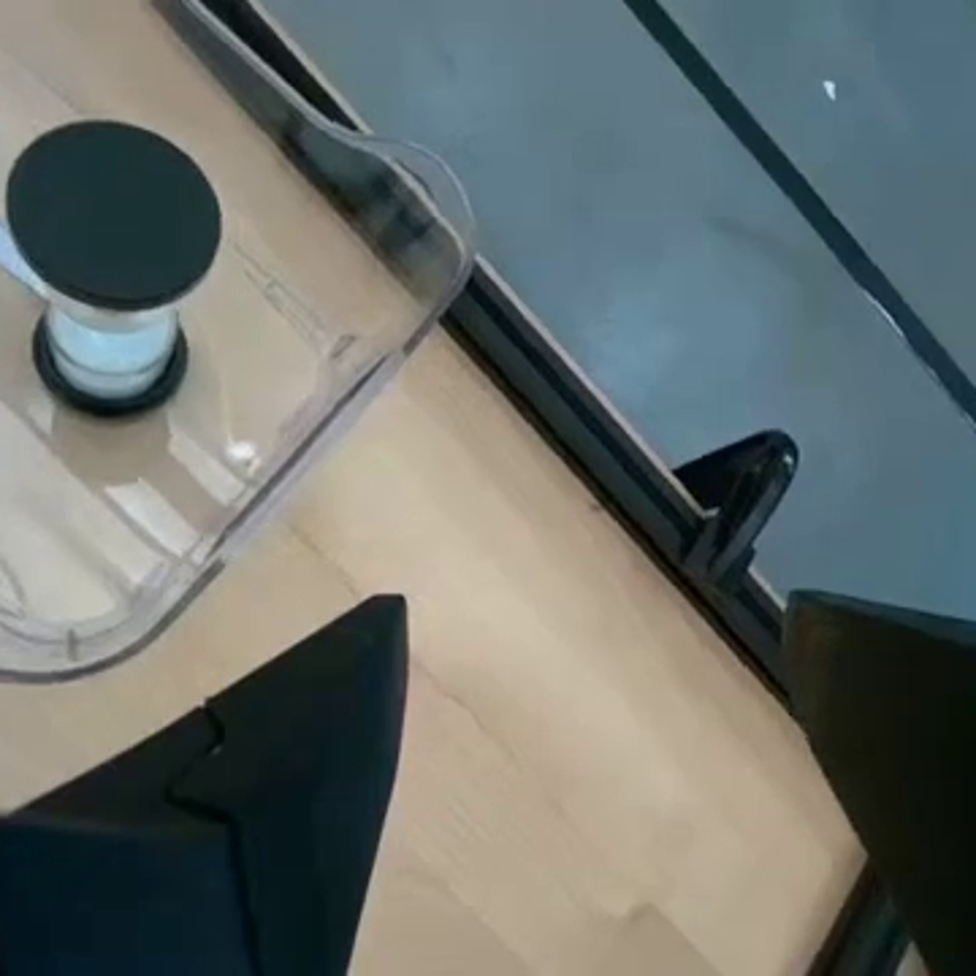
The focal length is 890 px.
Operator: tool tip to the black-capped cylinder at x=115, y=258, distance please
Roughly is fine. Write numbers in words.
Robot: One hundred fifty-nine millimetres.
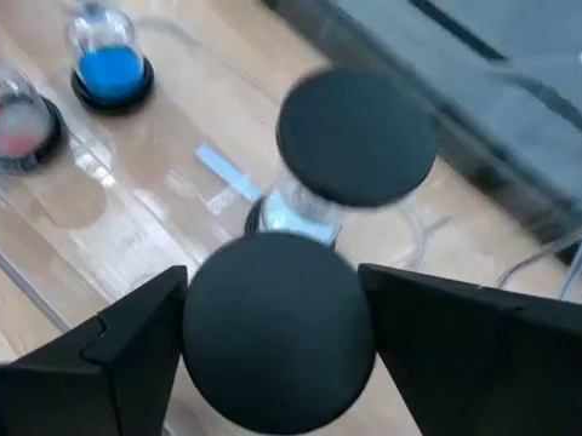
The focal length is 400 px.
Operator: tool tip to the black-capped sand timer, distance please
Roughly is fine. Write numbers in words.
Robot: Twenty-seven millimetres.
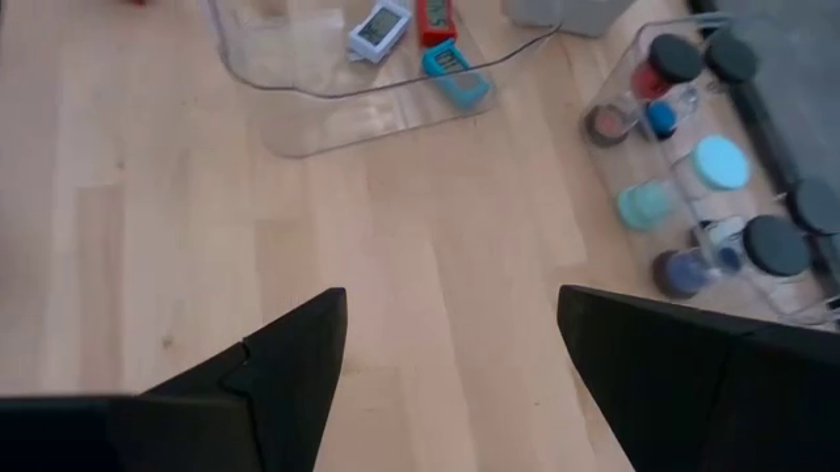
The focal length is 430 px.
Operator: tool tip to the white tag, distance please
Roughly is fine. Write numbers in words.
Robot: Three hundred sixty-six millimetres.
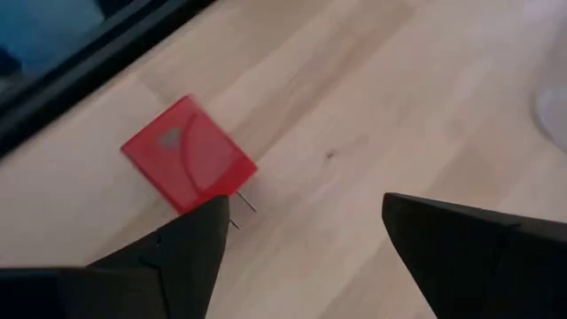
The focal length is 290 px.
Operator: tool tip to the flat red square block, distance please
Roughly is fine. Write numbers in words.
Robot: Seventy-four millimetres.
